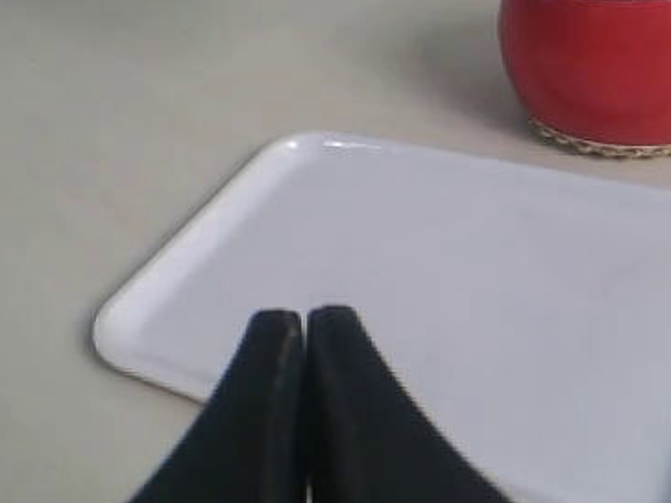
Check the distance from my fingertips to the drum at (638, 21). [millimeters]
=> 362 millimeters.
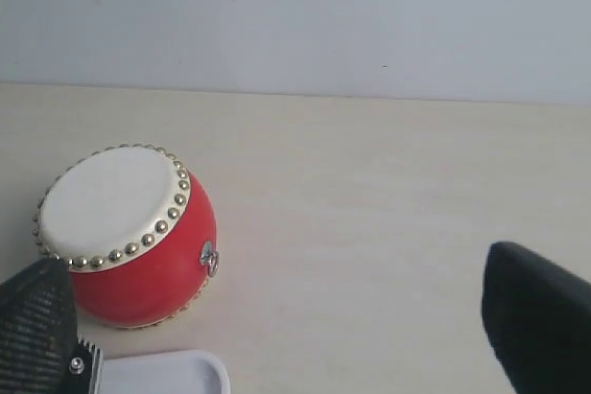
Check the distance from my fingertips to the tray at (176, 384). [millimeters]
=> 317 millimeters.
